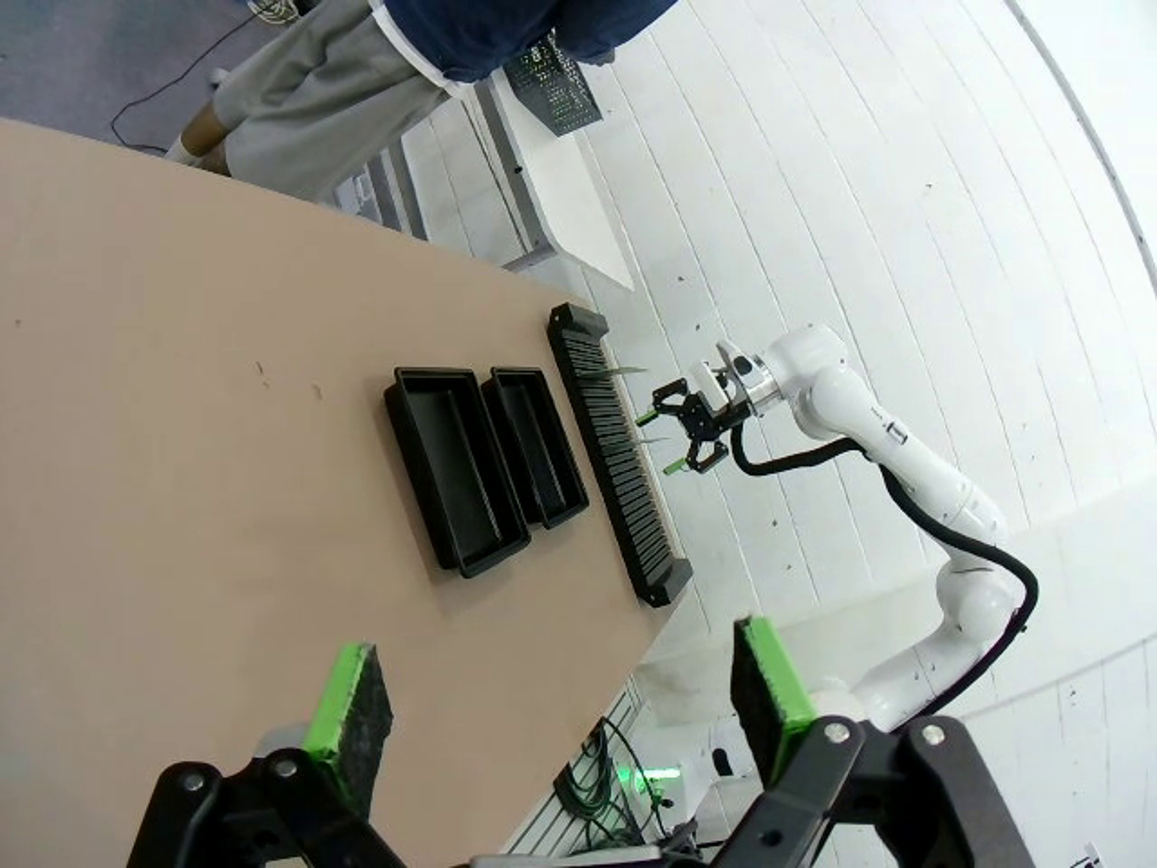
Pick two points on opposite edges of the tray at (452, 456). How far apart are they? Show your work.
Actual size ≈ 18.9 cm
Edges: (423, 370), (490, 567)
Size in the image = sqrt((490 - 423)^2 + (567 - 370)^2) = 208 px
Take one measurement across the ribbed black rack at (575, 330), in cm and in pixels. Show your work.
Actual size ≈ 47.7 cm
Edges: (568, 305), (670, 601)
Size in the image = sqrt((670 - 568)^2 + (601 - 305)^2) = 313 px
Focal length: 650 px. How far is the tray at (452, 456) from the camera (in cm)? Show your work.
Distance = focal length * actual size / size in the image = 650 * 18.9 / 208 = 59.1 cm
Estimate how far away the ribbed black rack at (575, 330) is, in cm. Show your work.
Distance = focal length * actual size / size in the image = 650 * 47.7 / 313 = 99.1 cm
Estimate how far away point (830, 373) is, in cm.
89.9
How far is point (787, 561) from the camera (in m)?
2.050
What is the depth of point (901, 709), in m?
0.791
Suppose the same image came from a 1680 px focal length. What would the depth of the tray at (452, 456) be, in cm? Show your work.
Distance = focal length * actual size / size in the image = 1680 * 18.9 / 208 = 152.7 cm
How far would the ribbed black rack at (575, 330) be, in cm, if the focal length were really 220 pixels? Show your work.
Distance = focal length * actual size / size in the image = 220 * 47.7 / 313 = 33.5 cm
